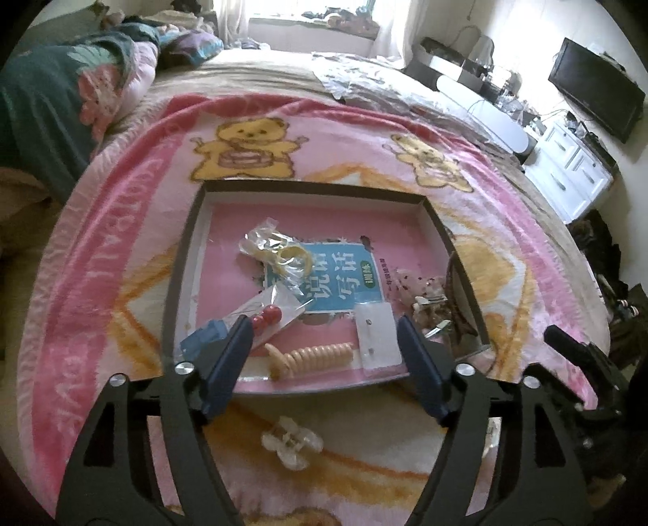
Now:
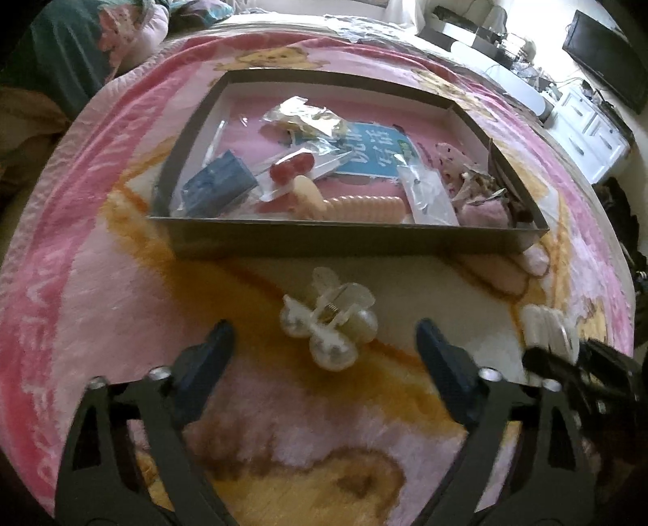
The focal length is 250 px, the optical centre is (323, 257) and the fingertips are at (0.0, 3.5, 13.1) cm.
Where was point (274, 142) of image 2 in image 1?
[249, 277]
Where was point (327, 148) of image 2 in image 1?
[293, 291]
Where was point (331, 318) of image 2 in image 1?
[292, 445]
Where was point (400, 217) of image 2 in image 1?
[349, 360]
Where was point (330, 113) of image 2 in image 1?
[298, 246]
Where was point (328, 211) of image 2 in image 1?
[290, 365]
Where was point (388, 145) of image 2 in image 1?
[351, 271]
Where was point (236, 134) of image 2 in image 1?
[216, 261]
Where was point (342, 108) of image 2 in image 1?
[313, 219]
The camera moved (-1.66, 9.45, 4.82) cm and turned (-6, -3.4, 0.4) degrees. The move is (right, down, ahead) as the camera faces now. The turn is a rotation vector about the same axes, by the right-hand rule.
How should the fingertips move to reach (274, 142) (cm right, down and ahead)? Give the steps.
Match in image 1: (249, 277)
Lens distortion: too large to triangulate
Depth: about 19.9 cm
Right of the camera: about -4.3 cm
Down from the camera: about -10.1 cm
Offset = (right, down, depth) - fingertips = (-4.3, -10.1, 19.9) - (0.0, 3.5, 13.1) = (-4.3, -13.6, 6.8) cm
Between the fingers? no
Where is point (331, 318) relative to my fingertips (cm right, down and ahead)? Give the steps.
Match in image 1: (292, 445)
Lens distortion: too large to triangulate
Depth: about 10.7 cm
Right of the camera = (x - centre x) * depth / focal length = (331 - 323) * 10.7 / 250 = 0.3 cm
Down from the camera = (y - centre y) * depth / focal length = (318 - 257) * 10.7 / 250 = 2.6 cm
Offset = (right, down, depth) - fingertips = (0.3, 2.6, 10.7) - (0.0, 3.5, 13.1) = (0.3, -0.9, -2.4) cm
Between the fingers? maybe
